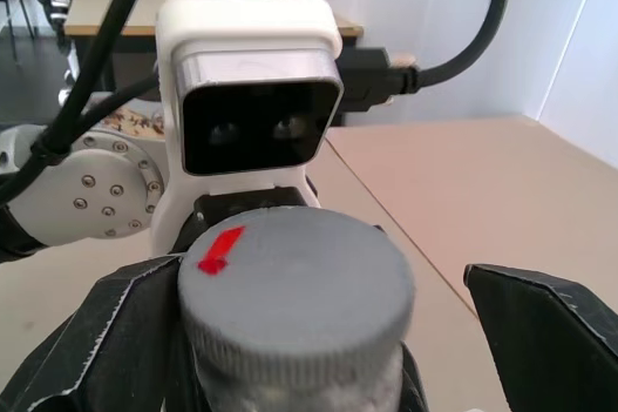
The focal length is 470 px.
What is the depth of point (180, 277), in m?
0.088
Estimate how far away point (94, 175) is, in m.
0.195
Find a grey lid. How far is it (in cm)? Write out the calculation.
Location: (309, 304)
Edge pixels: (181, 297), (413, 297)
Span in pixels = 413 - 181 = 232 px
True span ~ 4.3 cm
Distance from the camera = focal length * true span / span in pixels = 470 * 4.3 / 232 = 8.7 cm
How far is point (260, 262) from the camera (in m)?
0.090
